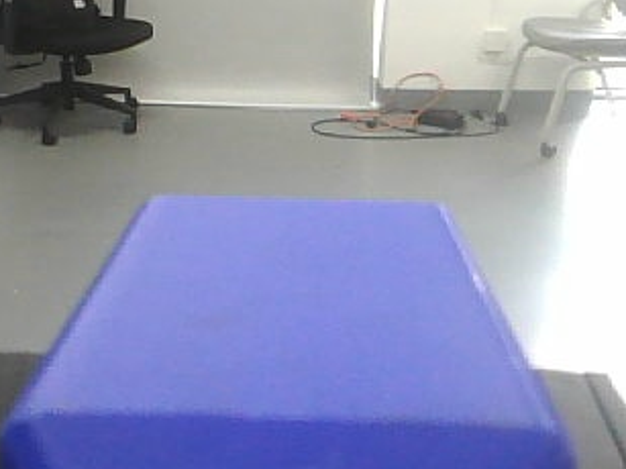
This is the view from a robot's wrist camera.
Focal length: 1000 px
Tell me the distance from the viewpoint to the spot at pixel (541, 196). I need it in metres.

The photo places the spot at pixel (541, 196) at a depth of 3.03 meters.

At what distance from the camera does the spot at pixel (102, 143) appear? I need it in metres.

The z-distance from the camera to the spot at pixel (102, 143) is 3.34 meters.

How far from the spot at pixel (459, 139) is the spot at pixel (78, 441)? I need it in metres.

The vector from the spot at pixel (78, 441) to the spot at pixel (459, 139) has a length of 3.51 meters.

